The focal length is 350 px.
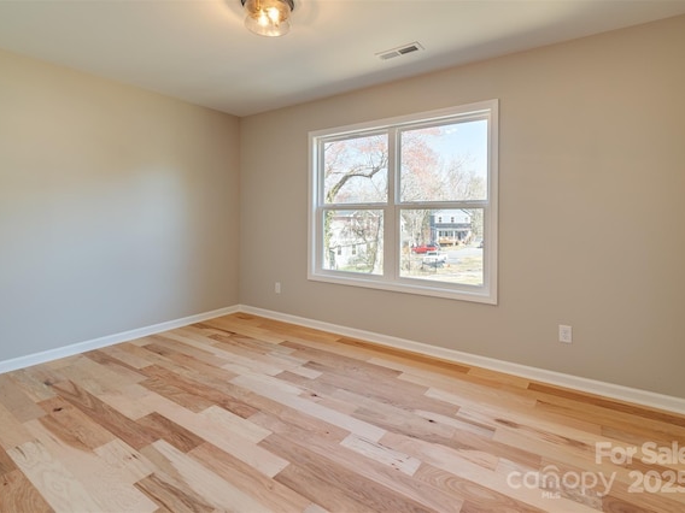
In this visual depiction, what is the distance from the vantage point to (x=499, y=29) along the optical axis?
240 centimetres

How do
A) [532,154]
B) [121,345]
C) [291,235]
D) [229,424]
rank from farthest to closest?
1. [291,235]
2. [121,345]
3. [532,154]
4. [229,424]

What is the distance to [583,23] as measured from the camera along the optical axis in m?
2.32

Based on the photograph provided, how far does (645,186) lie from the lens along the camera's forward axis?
2.32 metres

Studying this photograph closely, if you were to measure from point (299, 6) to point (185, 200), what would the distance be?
252cm

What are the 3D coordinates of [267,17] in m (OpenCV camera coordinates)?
(-0.45, -1.44, 2.09)

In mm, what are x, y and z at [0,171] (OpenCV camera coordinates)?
(-2655, -660, 2653)

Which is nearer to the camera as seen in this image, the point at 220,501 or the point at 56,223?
the point at 220,501

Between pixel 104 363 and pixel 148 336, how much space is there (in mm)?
689

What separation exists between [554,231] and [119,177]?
3.84 meters

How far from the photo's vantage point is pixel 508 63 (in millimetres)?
2752

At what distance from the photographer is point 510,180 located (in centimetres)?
276

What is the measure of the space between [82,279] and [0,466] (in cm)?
184

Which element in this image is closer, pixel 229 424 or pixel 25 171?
pixel 229 424

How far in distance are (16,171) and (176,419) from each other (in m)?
2.40

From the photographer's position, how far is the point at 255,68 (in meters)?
2.99

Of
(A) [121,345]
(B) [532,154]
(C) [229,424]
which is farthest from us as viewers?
(A) [121,345]

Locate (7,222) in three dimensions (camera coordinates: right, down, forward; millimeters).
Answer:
(-2648, -272, 2704)

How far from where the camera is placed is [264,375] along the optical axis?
2.72 metres

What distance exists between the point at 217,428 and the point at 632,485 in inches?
81.7

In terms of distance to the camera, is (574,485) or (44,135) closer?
(574,485)

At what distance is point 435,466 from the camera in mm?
1730

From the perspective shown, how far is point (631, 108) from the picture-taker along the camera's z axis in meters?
2.35
